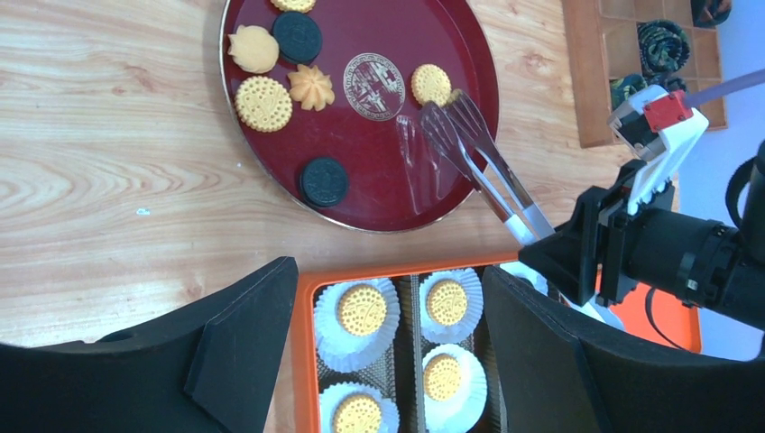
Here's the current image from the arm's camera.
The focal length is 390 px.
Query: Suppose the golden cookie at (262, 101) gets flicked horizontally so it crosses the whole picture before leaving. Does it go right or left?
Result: Right
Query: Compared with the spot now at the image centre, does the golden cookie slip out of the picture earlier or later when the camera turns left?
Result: Later
